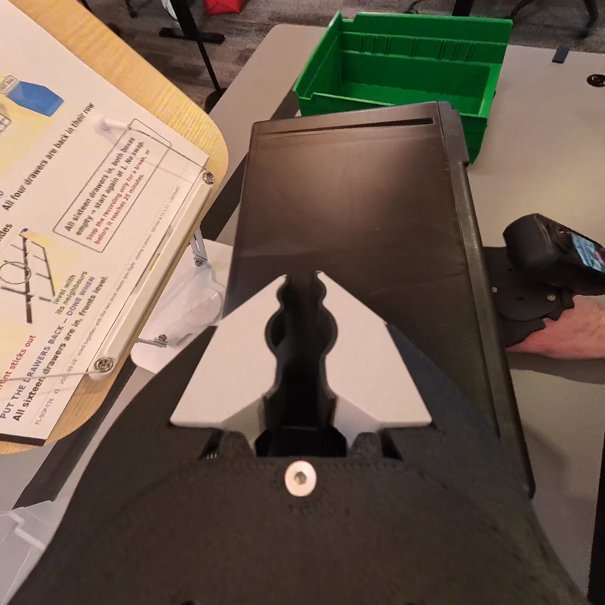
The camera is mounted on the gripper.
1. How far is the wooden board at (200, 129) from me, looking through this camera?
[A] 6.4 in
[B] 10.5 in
B
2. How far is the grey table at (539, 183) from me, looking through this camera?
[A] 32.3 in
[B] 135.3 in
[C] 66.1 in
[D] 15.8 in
D
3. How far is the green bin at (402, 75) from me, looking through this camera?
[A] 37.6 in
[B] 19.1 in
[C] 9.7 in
B
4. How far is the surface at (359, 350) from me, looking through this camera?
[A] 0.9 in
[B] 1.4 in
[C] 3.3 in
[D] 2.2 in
C
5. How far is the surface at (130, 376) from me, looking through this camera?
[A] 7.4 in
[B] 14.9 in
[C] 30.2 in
B
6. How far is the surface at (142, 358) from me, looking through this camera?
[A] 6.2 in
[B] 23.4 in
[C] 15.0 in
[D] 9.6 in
C
